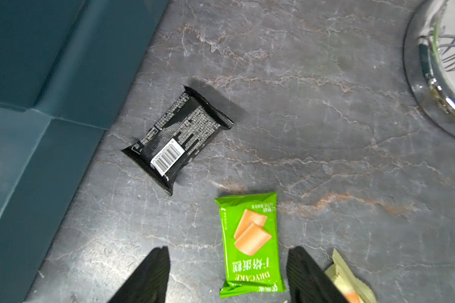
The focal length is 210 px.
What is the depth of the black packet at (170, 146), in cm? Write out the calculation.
Real span ≈ 7.4 cm
Endpoints: (147, 172), (210, 104)
Span in the image = √((210 - 147)² + (172 - 104)²) = 93 px
Distance = focal length · real span / span in the image = 210 · 7.4 / 93 = 16.7 cm
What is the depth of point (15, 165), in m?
0.18
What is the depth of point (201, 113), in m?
0.17
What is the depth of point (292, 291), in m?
0.09
